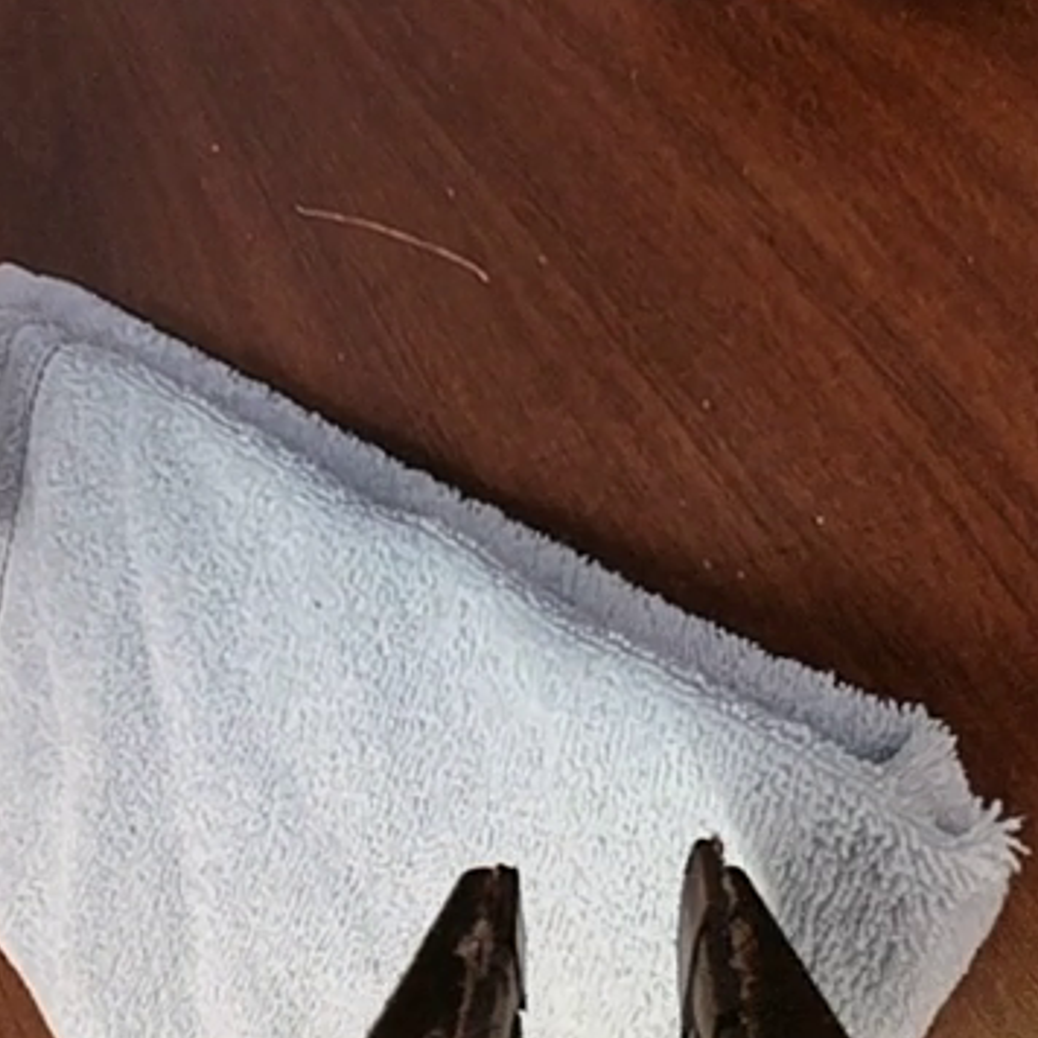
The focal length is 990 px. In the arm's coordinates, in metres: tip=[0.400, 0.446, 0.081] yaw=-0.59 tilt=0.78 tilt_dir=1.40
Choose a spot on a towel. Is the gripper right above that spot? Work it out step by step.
Towel: pixel (368, 707)
Going straight down, the gripper lands at: (723, 837)
Offset right in the picture ≈ -0.063 m
Offset up in the picture ≈ 0.019 m
Picture right, in the arm's axes = (cos(yaw), sin(yaw)) = (cos(-0.59), sin(-0.59)) = (0.831, -0.556)
Picture up, in the arm's axes = (-sin(yaw), cos(yaw)) = (0.556, 0.831)
Move = offset right × picture right + offset up × picture up = -0.063 × (0.831, -0.556) + 0.019 × (0.556, 0.831) = (-0.042, 0.051) m
Goal = tip + move = (0.400, 0.446) + (-0.042, 0.051) = (0.358, 0.497) m
Distance to move = √((-0.042)² + 0.051²) = 0.066 m
Lined up (within 0.02 m)? 0.066 ≥ 0.02, so no
